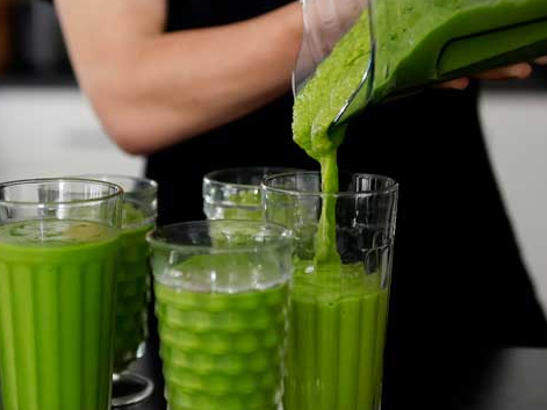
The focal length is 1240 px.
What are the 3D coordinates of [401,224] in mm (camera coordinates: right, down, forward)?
(143, 22, 1407)

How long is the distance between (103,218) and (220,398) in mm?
145

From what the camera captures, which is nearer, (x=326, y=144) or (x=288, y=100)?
(x=326, y=144)

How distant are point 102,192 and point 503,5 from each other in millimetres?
300

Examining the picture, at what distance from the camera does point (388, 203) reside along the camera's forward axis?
2.76ft

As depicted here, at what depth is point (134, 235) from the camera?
0.92m

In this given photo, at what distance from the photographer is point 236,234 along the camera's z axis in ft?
2.59

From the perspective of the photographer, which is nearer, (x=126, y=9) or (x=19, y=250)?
(x=19, y=250)

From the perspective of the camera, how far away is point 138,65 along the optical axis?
4.26ft

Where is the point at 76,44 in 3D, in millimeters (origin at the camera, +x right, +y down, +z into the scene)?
(-220, -179, 1367)

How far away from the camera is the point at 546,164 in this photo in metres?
3.02

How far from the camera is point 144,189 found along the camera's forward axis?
3.06ft

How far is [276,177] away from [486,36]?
0.18 m

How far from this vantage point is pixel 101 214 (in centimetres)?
82

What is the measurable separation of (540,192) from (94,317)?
2331 millimetres

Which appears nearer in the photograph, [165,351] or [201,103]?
[165,351]

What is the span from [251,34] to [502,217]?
16.9 inches

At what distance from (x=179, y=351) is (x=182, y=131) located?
1.85ft

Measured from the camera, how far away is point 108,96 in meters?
1.33

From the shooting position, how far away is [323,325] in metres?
0.83

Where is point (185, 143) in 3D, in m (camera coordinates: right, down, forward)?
(-0.10, -0.07, 1.43)
